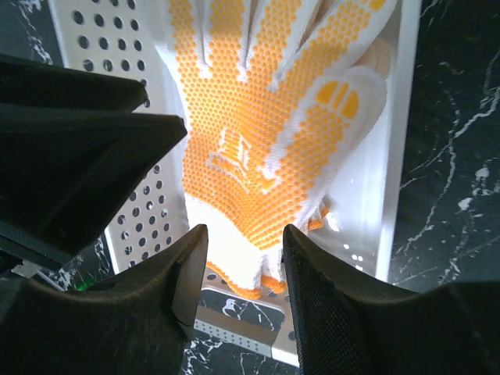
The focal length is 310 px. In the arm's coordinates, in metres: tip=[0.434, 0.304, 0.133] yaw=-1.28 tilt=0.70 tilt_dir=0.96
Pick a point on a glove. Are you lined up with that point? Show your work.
Glove: at (278, 111)
Spot straight below the gripper: (273, 208)
Error right in the picture ≈ -0.004 m
Error up in the picture ≈ 0.053 m
Picture right, in the arm's axes = (cos(yaw), sin(yaw)) = (cos(-1.28), sin(-1.28)) = (0.287, -0.958)
Picture up, in the arm's axes = (-sin(yaw), cos(yaw)) = (0.958, 0.287)
Move = error right × picture right + error up × picture up = -0.004 × (0.287, -0.958) + 0.053 × (0.958, 0.287) = (0.050, 0.019) m
Target = tip + move = (0.434, 0.304) + (0.050, 0.019) = (0.484, 0.323) m
Length of the move = √(0.050² + 0.019²) = 0.053 m
Lined up (within 0.02 m)? 0.053 ≥ 0.02, so no
